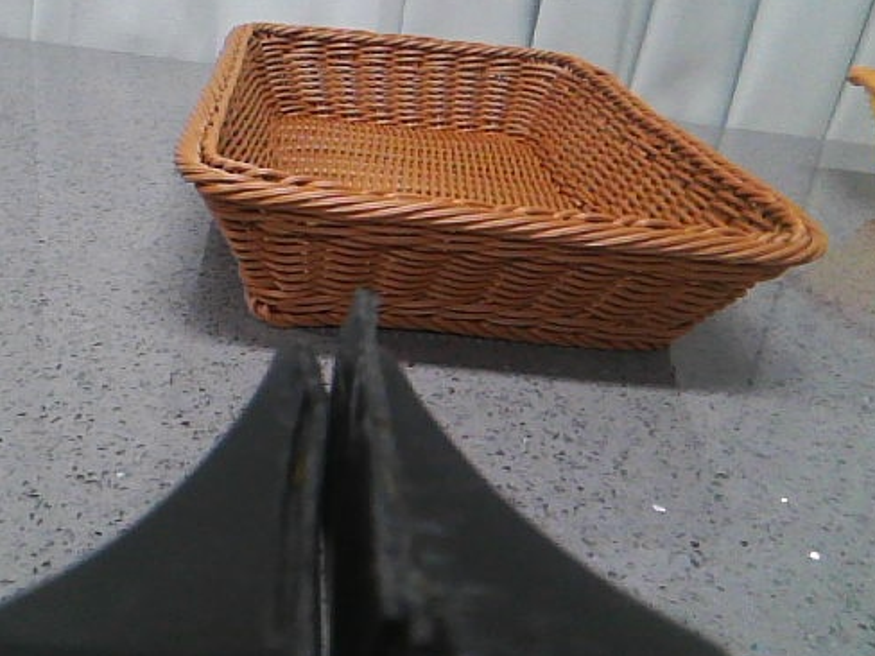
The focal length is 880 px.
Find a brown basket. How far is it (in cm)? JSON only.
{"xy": [485, 187], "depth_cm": 50.3}
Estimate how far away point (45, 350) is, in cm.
30.9
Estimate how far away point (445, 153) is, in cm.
56.2
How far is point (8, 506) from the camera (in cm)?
23.6
